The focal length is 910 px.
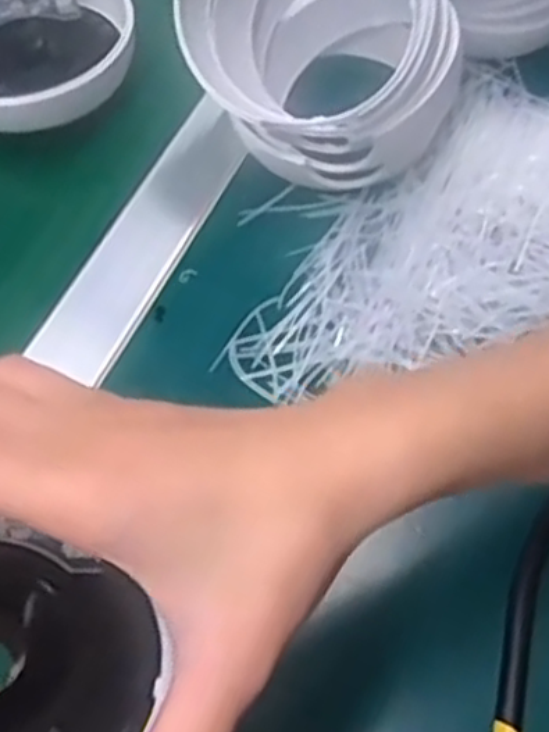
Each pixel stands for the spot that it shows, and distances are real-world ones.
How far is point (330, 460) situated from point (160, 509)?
0.05m

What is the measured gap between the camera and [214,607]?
0.745 ft

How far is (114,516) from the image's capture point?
0.751 ft

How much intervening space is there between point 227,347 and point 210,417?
17.8cm

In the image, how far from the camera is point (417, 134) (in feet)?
1.46

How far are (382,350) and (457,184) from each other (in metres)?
0.11

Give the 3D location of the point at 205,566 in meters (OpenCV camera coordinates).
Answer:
(-0.016, 0.048, 0.229)

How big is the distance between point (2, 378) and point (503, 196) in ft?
0.92

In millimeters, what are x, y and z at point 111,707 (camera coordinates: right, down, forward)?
(-44, 96, 274)

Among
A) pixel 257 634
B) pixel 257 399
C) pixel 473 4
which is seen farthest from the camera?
pixel 473 4

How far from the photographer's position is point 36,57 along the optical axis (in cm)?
51.9

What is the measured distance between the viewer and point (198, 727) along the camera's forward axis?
0.735 feet

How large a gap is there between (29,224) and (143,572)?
3.029 ft

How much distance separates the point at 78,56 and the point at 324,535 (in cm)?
37.6

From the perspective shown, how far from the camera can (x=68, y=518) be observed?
22.8 centimetres

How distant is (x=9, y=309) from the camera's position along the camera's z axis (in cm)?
114.0

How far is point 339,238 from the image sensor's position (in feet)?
1.48

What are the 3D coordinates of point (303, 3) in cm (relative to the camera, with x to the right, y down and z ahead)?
(1.6, -20.1, 49.1)

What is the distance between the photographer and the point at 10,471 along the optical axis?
0.747ft

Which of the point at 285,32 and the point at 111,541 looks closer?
the point at 111,541

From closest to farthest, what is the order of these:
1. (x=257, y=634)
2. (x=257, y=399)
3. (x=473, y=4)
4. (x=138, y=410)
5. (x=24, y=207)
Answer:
(x=257, y=634) < (x=138, y=410) < (x=257, y=399) < (x=473, y=4) < (x=24, y=207)

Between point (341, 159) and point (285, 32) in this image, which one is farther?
point (285, 32)
